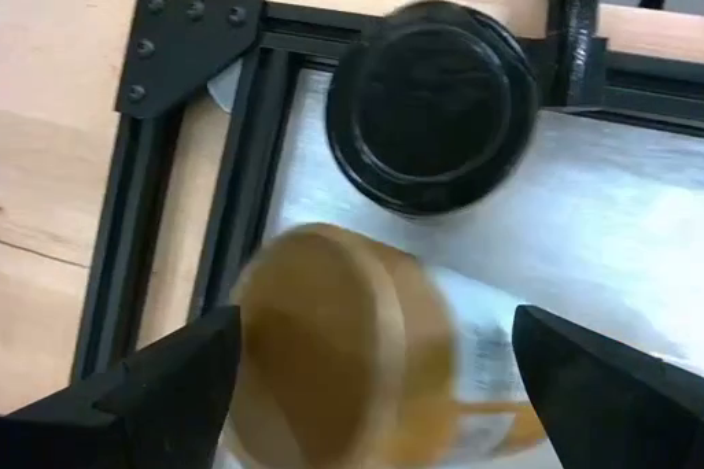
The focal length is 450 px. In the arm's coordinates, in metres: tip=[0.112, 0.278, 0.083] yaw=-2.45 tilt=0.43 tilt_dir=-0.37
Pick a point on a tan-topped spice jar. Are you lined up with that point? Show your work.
Tan-topped spice jar: at (339, 358)
Where the gripper would land: (383, 328)
Error right in the picture ≈ -0.007 m
Error up in the picture ≈ -0.004 m
Picture right, in the arm's axes = (cos(yaw), sin(yaw)) = (cos(-2.45), sin(-2.45)) = (-0.770, -0.638)
Picture up, in the arm's axes = (-sin(yaw), cos(yaw)) = (0.638, -0.770)
Move = error right × picture right + error up × picture up = -0.007 × (-0.770, -0.638) + (-0.004) × (0.638, -0.770) = (0.003, 0.008) m
New position = tip + move = (0.112, 0.278) + (0.003, 0.008) = (0.115, 0.286) m
Length of the move = √(0.003² + 0.008²) = 0.009 m
Lined up (within 0.02 m)? 0.009 < 0.02, so yes
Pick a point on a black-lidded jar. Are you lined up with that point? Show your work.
Black-lidded jar: at (434, 102)
Where the gripper would land: (383, 328)
Error right in the picture ≈ 0.013 m
Error up in the picture ≈ 0.049 m
Picture right, in the arm's axes = (cos(yaw), sin(yaw)) = (cos(-2.45), sin(-2.45)) = (-0.770, -0.638)
Picture up, in the arm's axes = (-sin(yaw), cos(yaw)) = (0.638, -0.770)
Move = error right × picture right + error up × picture up = 0.013 × (-0.770, -0.638) + 0.049 × (0.638, -0.770) = (0.021, -0.046) m
New position = tip + move = (0.112, 0.278) + (0.021, -0.046) = (0.133, 0.232) m
Length of the move = √(0.021² + (-0.046)²) = 0.051 m
Lined up (within 0.02 m)? 0.051 ≥ 0.02, so no
